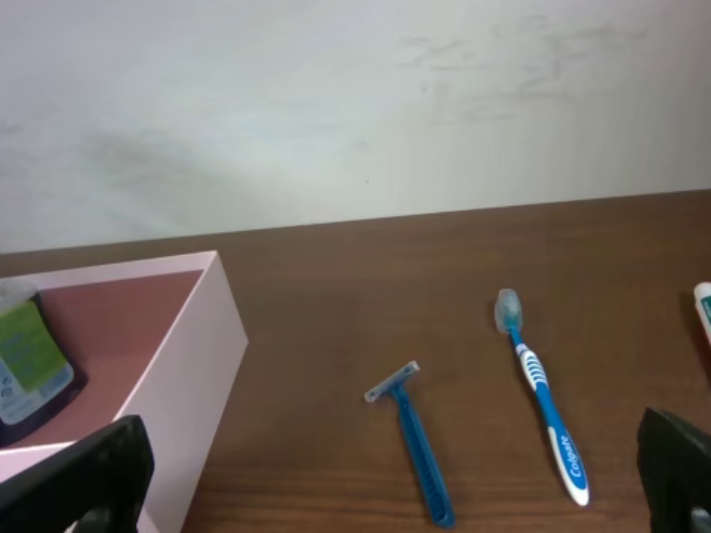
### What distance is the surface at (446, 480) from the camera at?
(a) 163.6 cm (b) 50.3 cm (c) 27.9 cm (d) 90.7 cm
c

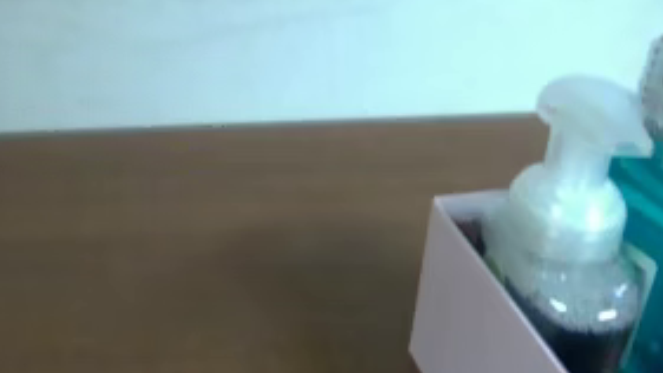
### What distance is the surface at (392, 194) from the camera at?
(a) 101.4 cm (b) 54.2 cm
b

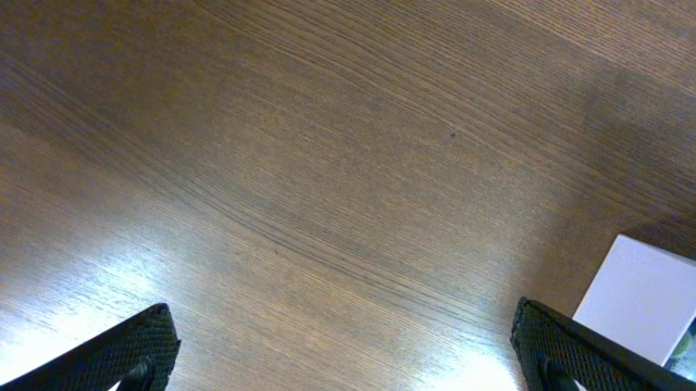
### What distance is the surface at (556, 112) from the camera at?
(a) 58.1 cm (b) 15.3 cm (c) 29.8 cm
c

